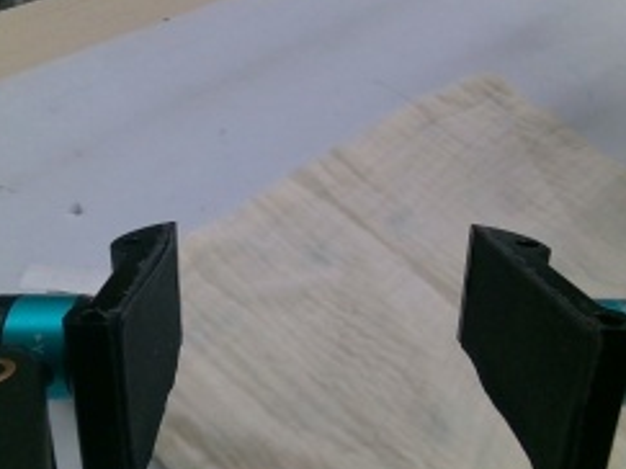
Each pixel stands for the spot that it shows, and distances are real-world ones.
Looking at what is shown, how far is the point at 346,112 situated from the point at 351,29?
0.084 meters

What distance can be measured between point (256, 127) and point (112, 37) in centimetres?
10.6

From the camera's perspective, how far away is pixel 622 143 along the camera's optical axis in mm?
355

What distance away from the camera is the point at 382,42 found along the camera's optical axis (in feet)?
1.201

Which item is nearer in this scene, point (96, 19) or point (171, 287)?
point (171, 287)

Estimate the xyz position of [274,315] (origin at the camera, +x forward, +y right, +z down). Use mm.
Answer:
(228, -16, 33)

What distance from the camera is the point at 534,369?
8.4 centimetres

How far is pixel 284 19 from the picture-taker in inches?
14.10

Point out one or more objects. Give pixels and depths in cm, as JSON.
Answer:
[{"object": "cloth", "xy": [341, 367], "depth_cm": 22.1}]

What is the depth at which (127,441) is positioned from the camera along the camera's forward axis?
7.1 centimetres

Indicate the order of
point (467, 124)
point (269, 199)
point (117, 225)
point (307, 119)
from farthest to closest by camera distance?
point (467, 124) → point (307, 119) → point (269, 199) → point (117, 225)

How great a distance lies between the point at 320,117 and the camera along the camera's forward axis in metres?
0.307

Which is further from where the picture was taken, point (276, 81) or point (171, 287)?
point (276, 81)

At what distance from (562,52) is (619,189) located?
130 mm

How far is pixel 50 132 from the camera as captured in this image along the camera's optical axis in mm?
257

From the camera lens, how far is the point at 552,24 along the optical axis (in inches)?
16.87

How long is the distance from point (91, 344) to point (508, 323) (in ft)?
0.209

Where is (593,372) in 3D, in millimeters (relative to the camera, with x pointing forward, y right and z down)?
(73, 35, 17)
